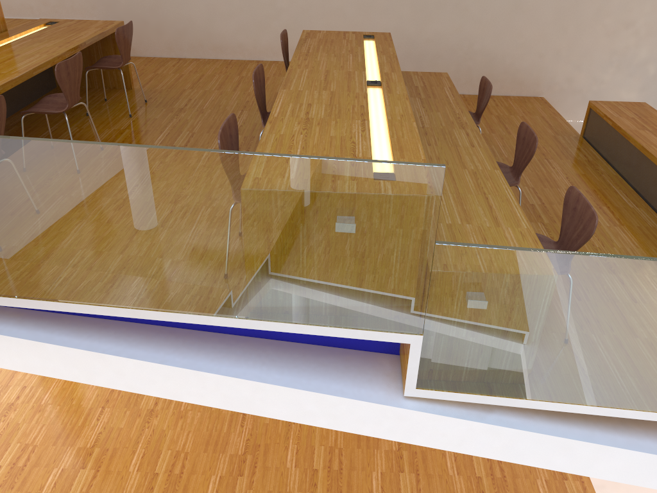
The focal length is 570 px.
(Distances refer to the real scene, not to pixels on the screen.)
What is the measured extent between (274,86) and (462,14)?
2.25 m

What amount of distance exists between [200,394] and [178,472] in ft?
9.16

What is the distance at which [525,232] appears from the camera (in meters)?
2.60

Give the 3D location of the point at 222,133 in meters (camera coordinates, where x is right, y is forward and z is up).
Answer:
(-0.47, 2.53, 0.50)

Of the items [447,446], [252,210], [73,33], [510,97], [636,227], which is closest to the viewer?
[252,210]

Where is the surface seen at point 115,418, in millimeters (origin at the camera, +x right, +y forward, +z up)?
(-2074, 5549, -1674)

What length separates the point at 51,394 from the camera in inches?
228

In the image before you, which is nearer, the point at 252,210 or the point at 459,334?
the point at 252,210

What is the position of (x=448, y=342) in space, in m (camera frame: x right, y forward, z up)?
(0.51, 2.42, -0.41)

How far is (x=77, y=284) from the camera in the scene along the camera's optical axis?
8.18ft

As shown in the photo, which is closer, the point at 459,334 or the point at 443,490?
the point at 459,334

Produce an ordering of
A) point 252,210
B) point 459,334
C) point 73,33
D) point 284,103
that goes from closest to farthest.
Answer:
point 252,210, point 459,334, point 284,103, point 73,33

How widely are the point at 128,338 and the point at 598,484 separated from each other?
4.21 meters

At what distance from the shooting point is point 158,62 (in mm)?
6281

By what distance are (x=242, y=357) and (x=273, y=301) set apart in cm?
46

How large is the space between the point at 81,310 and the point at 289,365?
3.20 ft

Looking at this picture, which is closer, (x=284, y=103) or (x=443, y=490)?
(x=284, y=103)

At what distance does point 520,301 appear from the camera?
2272mm

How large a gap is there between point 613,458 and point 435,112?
2490 mm

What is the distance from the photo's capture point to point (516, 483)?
15.9 ft

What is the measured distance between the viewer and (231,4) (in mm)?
6177

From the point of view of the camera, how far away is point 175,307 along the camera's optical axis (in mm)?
2497

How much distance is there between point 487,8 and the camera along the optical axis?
610 centimetres
